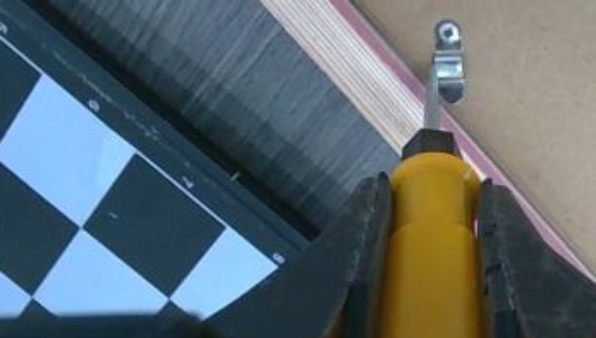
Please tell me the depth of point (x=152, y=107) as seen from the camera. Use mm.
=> 228 millimeters
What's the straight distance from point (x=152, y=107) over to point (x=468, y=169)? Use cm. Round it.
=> 12 centimeters
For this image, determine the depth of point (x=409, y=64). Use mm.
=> 206 millimeters
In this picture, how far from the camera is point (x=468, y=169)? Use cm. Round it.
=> 13 centimeters
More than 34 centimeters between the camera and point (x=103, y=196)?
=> No
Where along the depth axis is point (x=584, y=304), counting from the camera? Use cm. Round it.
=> 8 centimeters
